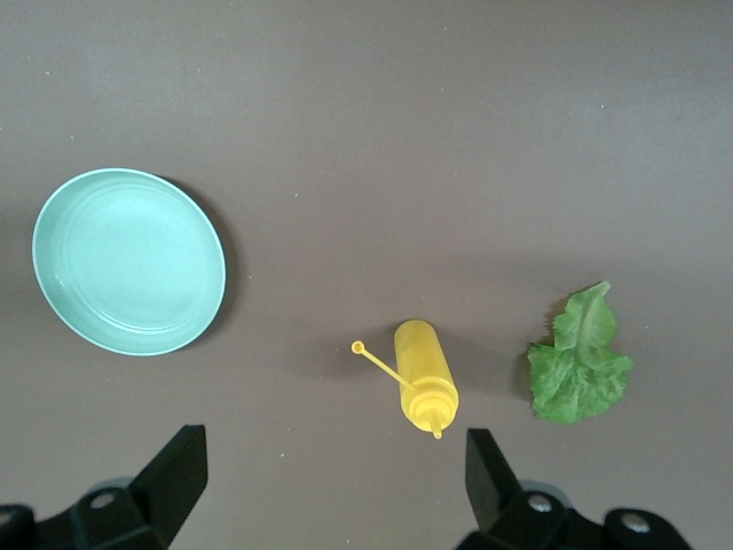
Operator: Poking the yellow squeeze bottle near <428, 392> so it drifts away from the leaf: right or left side, as the camera sees it?
Robot: Right.
Operator: If this picture were rotated 180 degrees, would the leaf end up to the right or left of the yellow squeeze bottle near <428, 392>?
Robot: Left.
